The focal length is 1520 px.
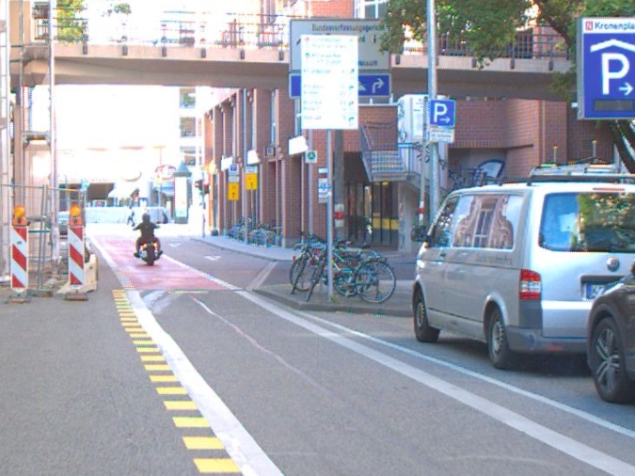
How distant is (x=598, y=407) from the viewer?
1275 cm

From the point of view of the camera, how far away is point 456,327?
17.9 m

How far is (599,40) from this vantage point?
24210 millimetres

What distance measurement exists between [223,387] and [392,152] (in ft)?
137

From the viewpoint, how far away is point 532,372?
1564cm

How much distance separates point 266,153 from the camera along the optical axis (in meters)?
68.5

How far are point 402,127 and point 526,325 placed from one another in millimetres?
39224

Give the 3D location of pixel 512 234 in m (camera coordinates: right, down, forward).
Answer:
(2.00, -0.03, 16.03)

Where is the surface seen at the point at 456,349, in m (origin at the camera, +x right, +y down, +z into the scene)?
(1.61, 1.24, 18.09)

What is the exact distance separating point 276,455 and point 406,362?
255 inches

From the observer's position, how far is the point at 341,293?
28221 mm

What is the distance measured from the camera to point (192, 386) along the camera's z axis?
13.6 meters

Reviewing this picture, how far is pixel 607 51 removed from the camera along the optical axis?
79.5ft

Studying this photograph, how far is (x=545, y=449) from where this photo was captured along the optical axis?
1057 centimetres

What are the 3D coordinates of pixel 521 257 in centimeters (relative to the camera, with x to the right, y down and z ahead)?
(204, 18, 1560)

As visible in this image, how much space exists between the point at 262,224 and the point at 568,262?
56.4 meters
